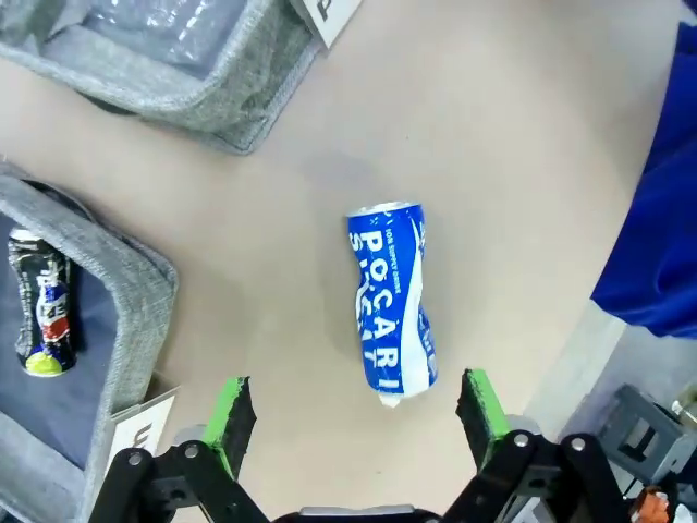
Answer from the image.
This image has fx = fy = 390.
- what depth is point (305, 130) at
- 265 mm
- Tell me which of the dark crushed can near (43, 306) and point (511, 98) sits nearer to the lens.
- The dark crushed can near (43, 306)
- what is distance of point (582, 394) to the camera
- 1290 mm
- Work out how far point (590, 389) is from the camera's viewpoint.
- 1291 mm
